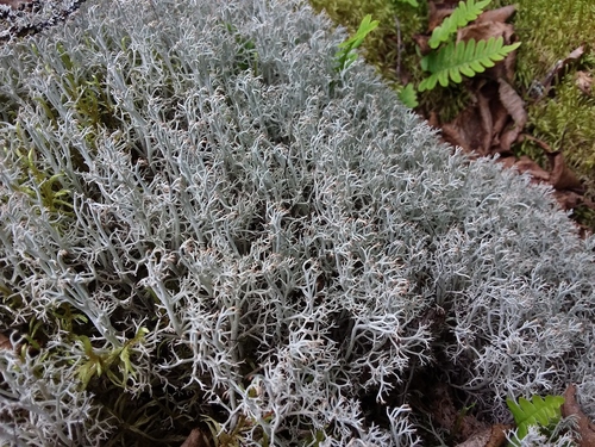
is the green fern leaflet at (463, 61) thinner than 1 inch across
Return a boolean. true
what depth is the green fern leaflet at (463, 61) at Roughly 31.3 centimeters from the viewpoint.
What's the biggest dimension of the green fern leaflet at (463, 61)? My estimate is 4.2 centimeters.
